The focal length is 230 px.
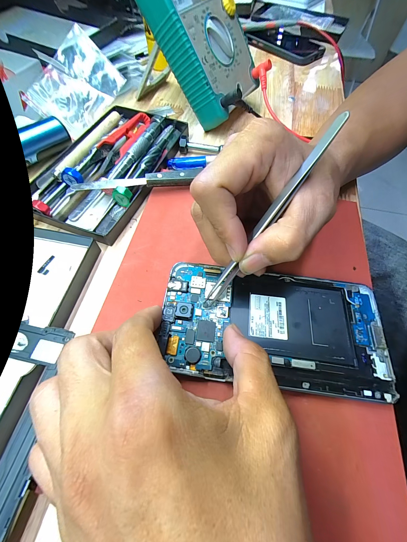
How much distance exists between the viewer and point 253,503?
0.067 meters

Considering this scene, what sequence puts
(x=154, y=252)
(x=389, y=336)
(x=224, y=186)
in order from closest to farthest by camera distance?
(x=224, y=186) < (x=154, y=252) < (x=389, y=336)

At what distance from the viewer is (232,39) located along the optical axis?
0.250 meters

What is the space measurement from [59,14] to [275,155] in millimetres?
421

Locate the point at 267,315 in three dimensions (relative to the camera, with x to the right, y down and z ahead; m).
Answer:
(0.045, 0.031, 0.157)

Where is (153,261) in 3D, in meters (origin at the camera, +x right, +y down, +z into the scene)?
(-0.040, -0.008, 0.179)

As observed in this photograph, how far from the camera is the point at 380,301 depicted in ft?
0.966

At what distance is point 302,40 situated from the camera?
1.312 ft

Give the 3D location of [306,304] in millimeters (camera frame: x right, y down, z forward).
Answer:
(74, 24, 163)

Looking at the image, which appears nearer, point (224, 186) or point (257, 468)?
point (257, 468)

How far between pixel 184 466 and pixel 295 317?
0.119m

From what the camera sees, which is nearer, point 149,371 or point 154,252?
point 149,371

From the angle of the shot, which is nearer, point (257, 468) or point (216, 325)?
point (257, 468)

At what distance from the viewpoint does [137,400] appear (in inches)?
2.77

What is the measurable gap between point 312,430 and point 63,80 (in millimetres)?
382

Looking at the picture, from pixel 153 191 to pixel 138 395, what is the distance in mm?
185

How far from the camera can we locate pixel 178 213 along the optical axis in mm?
203

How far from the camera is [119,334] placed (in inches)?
4.05

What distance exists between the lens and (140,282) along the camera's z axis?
17.0 centimetres

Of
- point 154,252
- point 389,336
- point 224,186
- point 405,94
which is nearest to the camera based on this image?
point 224,186

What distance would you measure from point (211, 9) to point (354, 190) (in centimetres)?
23.1

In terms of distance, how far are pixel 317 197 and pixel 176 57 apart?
0.214m

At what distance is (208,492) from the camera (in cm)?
6.4
